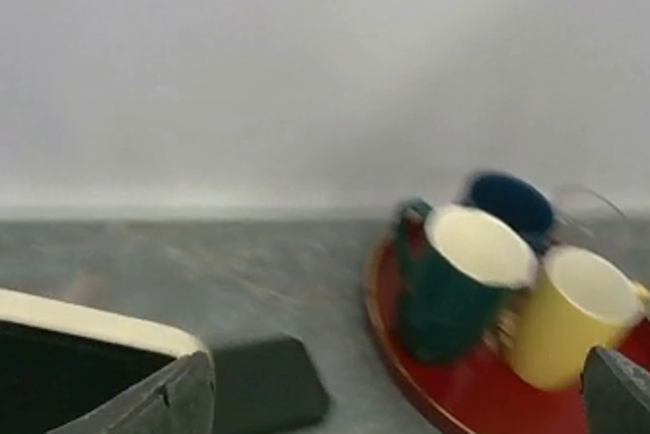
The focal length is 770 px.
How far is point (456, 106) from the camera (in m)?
0.731
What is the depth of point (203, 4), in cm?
55.3
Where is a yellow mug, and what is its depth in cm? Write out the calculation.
Location: (575, 316)
Opposite edges: (541, 388), (607, 261)
Apparent size = sqrt((607 - 541)^2 + (388 - 261)^2) = 143 px
True size: about 11.8 cm
Distance = focal length * true size / apparent size = 770 * 11.8 / 143 = 63.5 cm
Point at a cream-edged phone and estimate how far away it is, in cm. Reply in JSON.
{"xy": [26, 370], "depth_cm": 22.2}
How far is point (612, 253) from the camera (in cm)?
86.2
